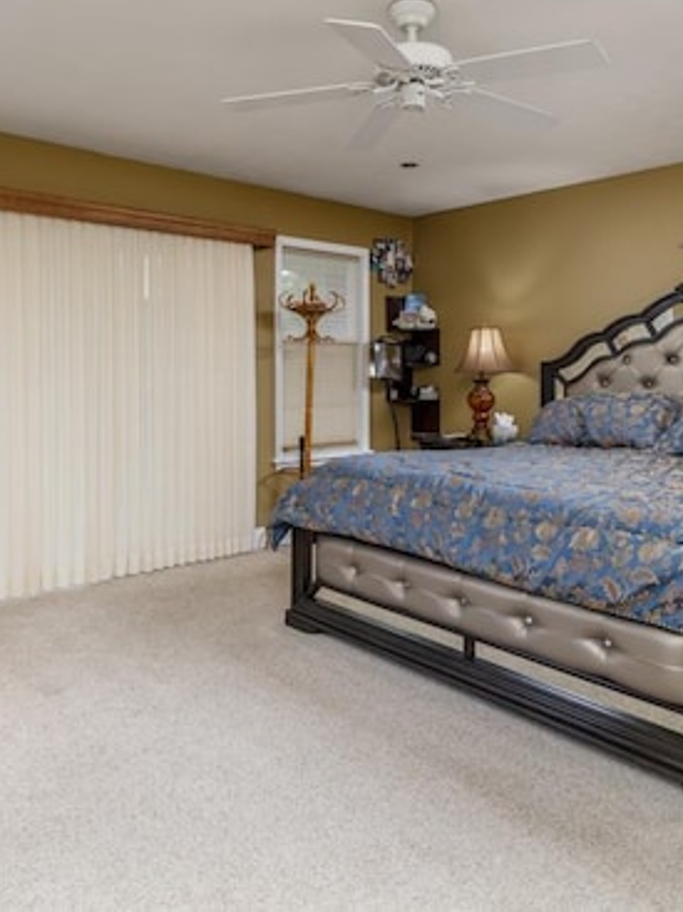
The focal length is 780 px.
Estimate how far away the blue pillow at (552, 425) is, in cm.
448.8
